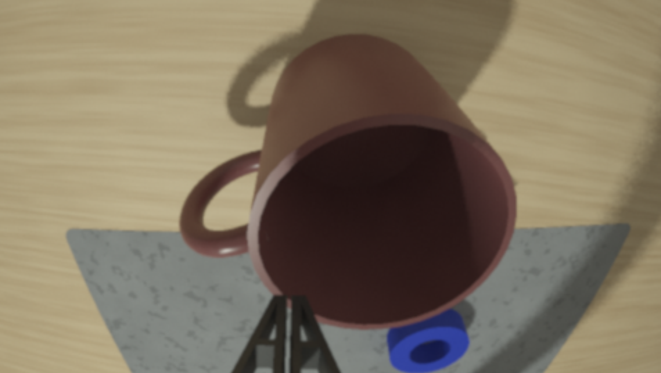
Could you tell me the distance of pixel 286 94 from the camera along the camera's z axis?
15.0cm

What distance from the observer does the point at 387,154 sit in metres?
0.211

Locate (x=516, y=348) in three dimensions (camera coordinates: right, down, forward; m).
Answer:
(0.170, 0.144, 0.328)

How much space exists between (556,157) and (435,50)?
0.103 m

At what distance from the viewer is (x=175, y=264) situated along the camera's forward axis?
0.250 m

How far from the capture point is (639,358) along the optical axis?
38.5cm

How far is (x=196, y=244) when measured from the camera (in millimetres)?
140

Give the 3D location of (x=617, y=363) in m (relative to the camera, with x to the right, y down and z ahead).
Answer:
(0.348, 0.207, 0.381)

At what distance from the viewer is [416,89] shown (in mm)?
119

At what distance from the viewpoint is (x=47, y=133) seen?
19.4cm

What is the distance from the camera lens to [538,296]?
289mm
